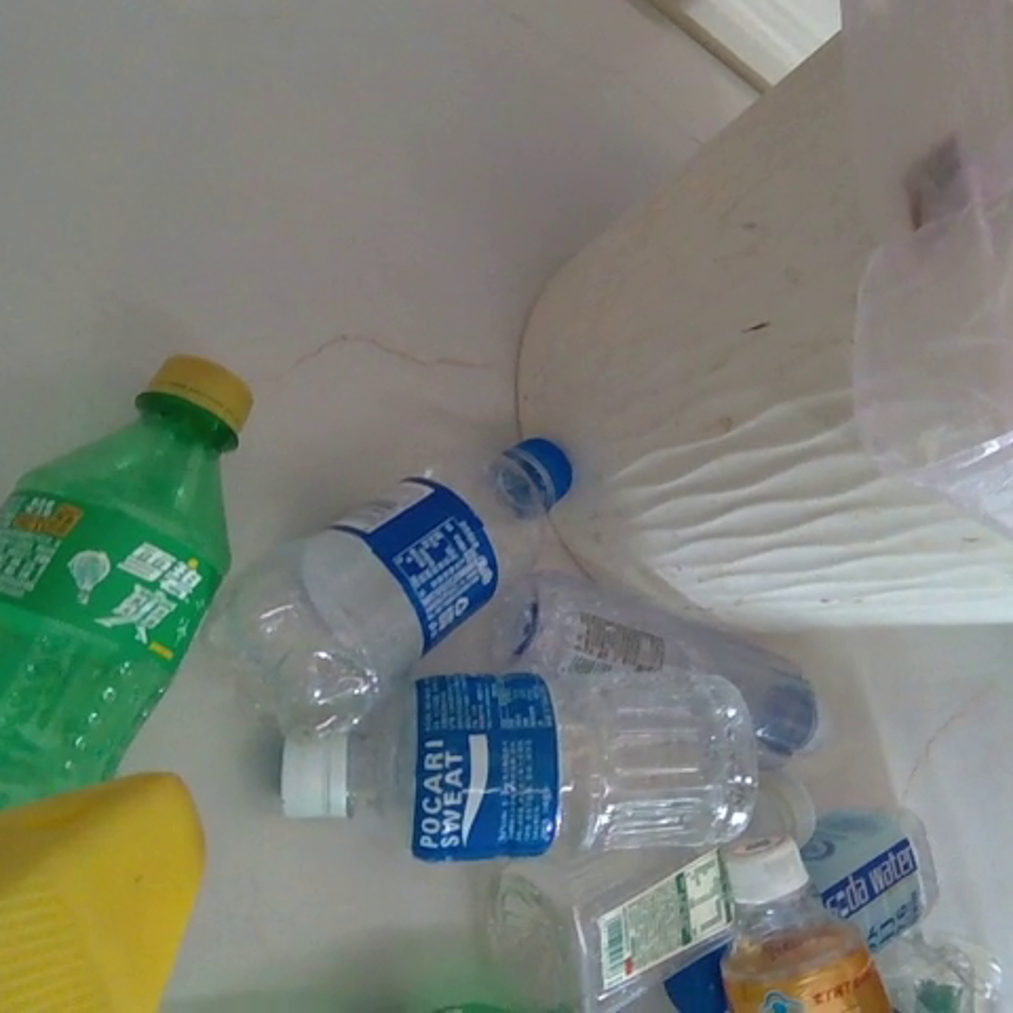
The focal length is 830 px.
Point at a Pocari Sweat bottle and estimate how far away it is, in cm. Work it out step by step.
Pixel: (556, 760)
Endpoints: (284, 774), (755, 756)
Span in pixels = √((755 - 284)² + (774 - 756)²) = 471 px
Real span ≈ 16.1 cm
Depth = focal length · real span / span in pixels = 830 · 16.1 / 471 = 28.4 cm
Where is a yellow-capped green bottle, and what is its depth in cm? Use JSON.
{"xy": [49, 615], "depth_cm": 20.5}
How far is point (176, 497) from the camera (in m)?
0.24
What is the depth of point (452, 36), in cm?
41.3
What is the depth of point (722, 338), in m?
0.28
